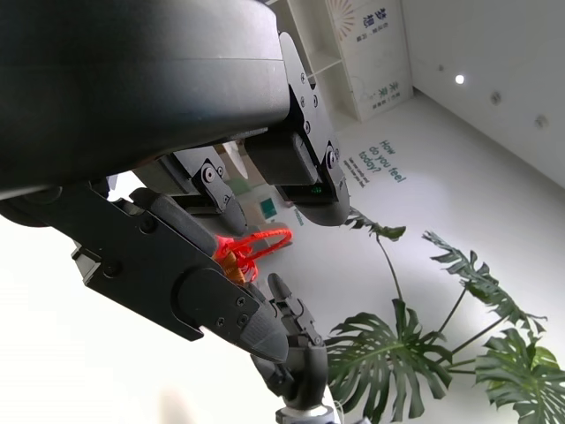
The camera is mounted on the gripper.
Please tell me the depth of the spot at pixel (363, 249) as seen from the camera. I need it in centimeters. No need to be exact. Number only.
302

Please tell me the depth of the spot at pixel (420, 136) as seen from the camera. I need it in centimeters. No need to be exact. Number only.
356

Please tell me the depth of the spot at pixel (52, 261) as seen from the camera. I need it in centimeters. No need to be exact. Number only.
36

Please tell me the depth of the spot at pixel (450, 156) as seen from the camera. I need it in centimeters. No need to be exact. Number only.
324

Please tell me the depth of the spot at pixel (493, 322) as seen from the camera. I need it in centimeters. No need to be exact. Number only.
221

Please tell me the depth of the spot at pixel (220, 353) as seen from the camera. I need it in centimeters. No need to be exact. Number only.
63

